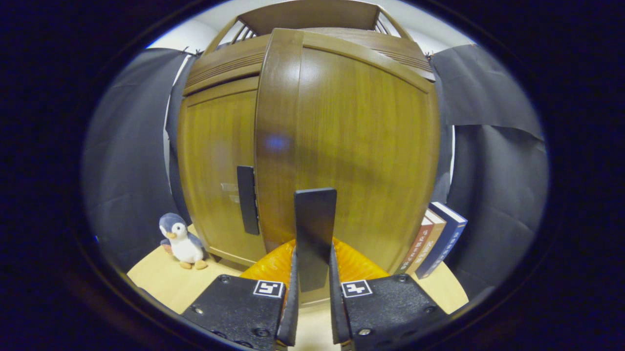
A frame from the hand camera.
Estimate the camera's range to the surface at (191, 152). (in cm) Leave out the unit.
27.3
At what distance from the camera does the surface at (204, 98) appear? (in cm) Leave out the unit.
23.9
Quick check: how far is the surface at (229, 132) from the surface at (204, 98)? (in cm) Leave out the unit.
12.7
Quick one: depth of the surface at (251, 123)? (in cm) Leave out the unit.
24.3
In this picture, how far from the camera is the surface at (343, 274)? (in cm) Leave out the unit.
7.9
